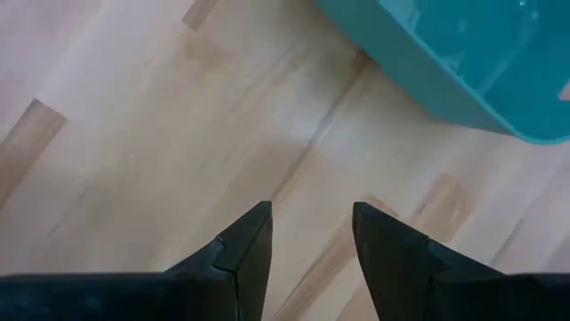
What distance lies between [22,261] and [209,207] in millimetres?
128

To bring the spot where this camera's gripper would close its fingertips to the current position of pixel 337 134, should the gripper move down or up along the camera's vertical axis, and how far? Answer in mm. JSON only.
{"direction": "up", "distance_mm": 41}

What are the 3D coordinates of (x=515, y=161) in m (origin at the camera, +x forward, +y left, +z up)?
(0.235, -0.188, 0.002)

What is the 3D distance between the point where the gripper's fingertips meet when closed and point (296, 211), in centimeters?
10.5

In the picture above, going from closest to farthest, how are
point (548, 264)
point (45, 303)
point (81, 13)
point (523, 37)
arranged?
point (45, 303) → point (81, 13) → point (523, 37) → point (548, 264)

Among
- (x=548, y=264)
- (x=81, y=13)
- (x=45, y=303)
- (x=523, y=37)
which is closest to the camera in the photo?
(x=45, y=303)

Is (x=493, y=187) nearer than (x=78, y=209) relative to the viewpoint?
No

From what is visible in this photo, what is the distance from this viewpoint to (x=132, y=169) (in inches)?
7.65

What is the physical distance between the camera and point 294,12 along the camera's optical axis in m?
0.198

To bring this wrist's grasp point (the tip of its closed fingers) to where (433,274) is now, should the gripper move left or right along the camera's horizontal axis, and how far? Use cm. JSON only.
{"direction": "right", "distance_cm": 1.9}

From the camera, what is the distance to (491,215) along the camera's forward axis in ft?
0.779

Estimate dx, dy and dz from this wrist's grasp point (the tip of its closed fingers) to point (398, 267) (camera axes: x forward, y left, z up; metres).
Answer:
(-0.038, -0.017, -0.007)

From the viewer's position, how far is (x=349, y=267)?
0.225 m

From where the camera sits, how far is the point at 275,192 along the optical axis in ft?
0.688

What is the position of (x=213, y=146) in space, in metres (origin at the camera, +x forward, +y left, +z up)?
(0.200, 0.051, 0.012)

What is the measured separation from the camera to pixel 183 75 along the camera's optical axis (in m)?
0.193

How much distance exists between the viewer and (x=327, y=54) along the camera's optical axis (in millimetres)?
204

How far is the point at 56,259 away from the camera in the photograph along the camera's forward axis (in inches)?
7.63

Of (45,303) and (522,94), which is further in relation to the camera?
(522,94)

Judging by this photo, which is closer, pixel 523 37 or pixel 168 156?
pixel 168 156

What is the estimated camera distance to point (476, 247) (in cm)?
23.9

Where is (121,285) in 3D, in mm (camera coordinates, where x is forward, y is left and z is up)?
(35, 20, -15)

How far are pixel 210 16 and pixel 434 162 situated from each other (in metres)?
0.196

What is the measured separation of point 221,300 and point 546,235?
0.310 metres

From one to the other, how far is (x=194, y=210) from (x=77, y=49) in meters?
0.128

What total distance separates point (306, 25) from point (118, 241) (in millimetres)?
199

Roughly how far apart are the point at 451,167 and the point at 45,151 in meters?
0.291
